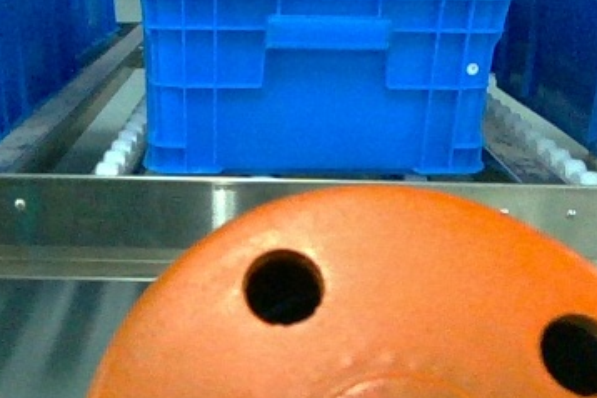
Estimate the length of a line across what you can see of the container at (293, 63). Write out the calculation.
True size ≈ 29.4 cm
Endpoints: (147, 63), (489, 63)
Size in the image = 489 - 147 = 342 px
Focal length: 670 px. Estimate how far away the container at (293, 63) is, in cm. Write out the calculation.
Distance = focal length × true size / size in the image = 670 × 29.4 / 342 = 57.6 cm
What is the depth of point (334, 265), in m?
0.078
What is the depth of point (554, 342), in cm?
7.7
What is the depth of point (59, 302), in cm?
104.5
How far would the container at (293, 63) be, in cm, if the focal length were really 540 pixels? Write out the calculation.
Distance = focal length × true size / size in the image = 540 × 29.4 / 342 = 46.4 cm
